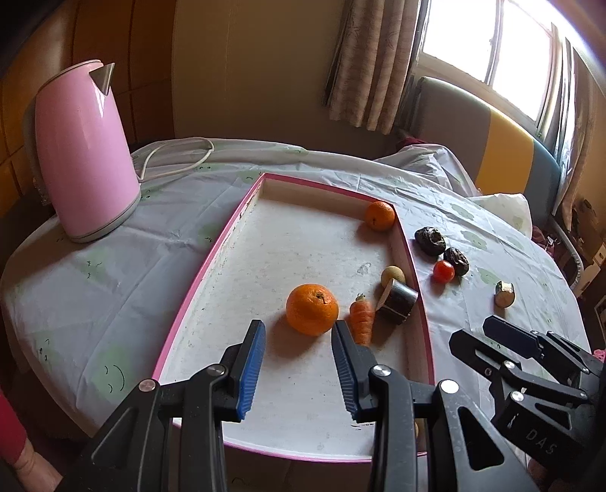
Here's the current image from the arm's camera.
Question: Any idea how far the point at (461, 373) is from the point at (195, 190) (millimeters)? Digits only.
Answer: 407

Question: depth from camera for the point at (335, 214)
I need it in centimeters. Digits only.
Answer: 30.5

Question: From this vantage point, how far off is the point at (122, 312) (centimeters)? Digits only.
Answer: 16.9

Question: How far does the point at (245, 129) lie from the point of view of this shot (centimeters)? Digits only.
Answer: 121.5

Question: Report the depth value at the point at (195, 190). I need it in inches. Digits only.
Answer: 12.2

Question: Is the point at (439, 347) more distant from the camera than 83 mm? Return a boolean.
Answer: True

